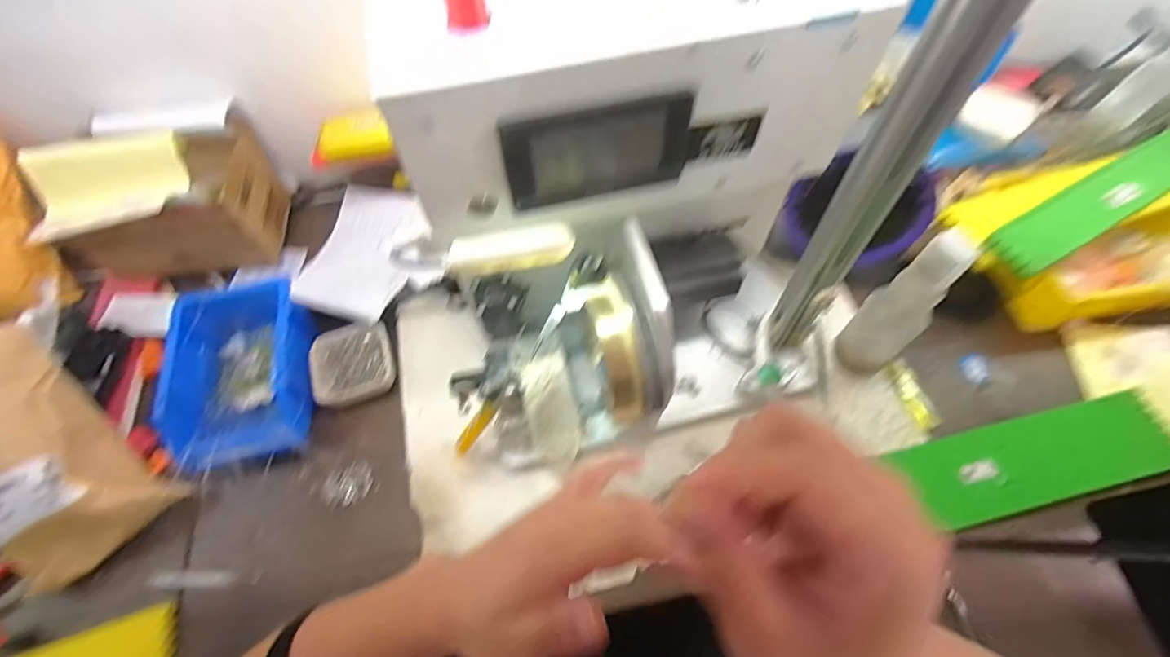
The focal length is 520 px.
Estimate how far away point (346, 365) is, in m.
0.570
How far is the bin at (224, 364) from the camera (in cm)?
55.5
